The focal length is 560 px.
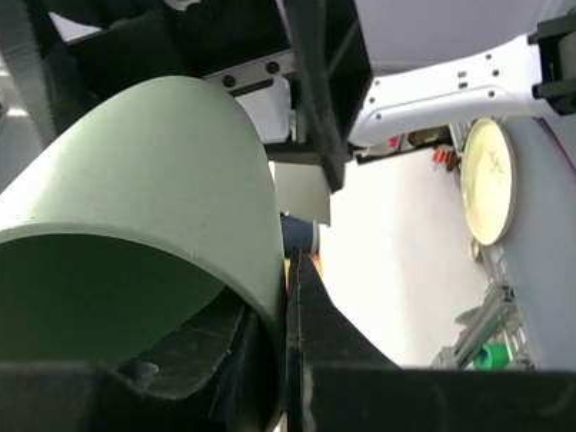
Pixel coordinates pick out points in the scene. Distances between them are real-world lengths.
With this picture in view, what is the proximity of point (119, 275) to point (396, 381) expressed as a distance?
14.0 centimetres

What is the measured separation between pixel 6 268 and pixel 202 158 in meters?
0.05

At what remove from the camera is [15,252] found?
0.13 meters

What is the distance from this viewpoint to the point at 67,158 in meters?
0.12

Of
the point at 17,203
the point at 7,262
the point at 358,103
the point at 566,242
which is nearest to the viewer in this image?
the point at 17,203

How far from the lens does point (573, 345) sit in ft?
2.25

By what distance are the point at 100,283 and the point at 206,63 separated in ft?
0.39

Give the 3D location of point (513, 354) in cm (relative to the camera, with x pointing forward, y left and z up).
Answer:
(85.5, -34.4, -20.9)

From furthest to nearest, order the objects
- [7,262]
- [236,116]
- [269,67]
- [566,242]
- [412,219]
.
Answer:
[412,219]
[566,242]
[269,67]
[236,116]
[7,262]

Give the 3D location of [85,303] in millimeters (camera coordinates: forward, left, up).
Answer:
(153, 54, -23)

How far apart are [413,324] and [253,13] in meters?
2.50

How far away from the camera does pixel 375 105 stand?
537mm

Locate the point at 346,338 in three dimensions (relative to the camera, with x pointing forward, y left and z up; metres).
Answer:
(0.085, -0.009, -0.018)

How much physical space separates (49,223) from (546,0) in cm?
80.8

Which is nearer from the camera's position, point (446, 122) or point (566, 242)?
point (446, 122)

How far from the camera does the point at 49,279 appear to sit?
0.476 feet

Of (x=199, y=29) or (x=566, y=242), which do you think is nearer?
(x=199, y=29)

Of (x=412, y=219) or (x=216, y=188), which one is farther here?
(x=412, y=219)

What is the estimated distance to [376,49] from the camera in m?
0.81

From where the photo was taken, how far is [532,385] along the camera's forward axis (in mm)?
32

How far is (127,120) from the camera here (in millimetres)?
134

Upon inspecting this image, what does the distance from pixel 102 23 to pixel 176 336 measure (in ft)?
0.58

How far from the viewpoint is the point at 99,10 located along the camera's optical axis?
22.0 centimetres
